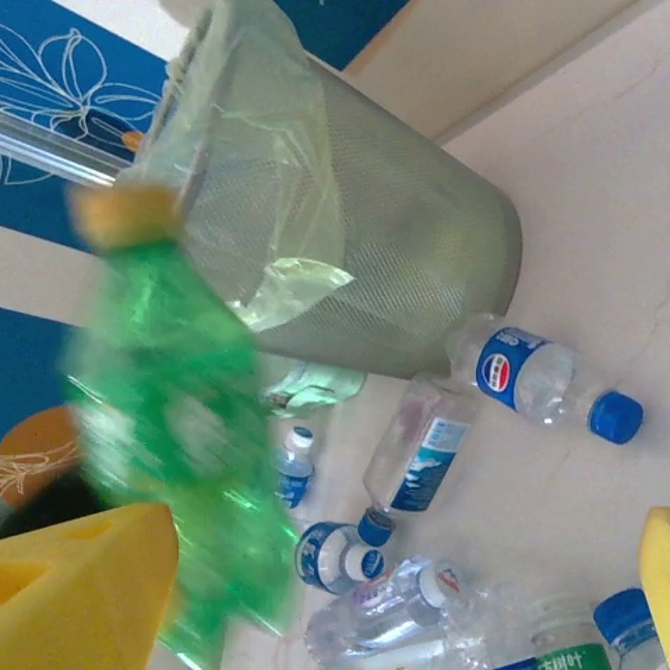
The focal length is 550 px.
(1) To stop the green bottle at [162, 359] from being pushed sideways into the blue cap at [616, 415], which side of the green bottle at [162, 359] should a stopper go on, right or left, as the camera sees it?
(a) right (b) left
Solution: (a) right
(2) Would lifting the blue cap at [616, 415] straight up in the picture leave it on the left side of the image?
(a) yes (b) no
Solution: (b) no
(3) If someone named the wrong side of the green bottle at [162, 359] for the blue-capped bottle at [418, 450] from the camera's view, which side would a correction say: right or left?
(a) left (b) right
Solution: (b) right
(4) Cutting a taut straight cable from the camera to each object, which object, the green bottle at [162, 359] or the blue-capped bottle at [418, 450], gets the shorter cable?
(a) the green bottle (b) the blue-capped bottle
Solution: (a) the green bottle
